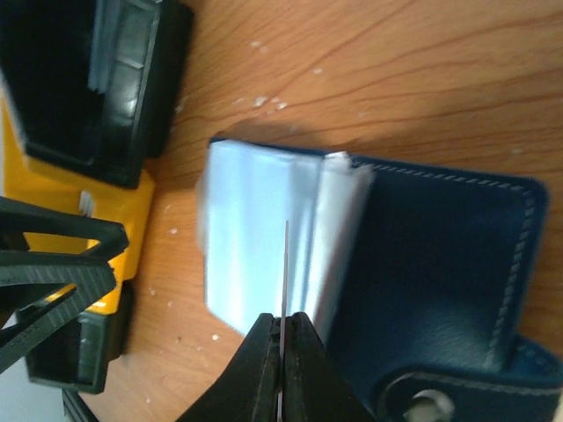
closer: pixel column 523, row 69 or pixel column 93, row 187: pixel column 523, row 69
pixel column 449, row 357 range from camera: 4.3 in
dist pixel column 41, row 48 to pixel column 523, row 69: 13.4 in
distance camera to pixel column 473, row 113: 3.9 in
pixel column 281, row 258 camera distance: 5.8 in
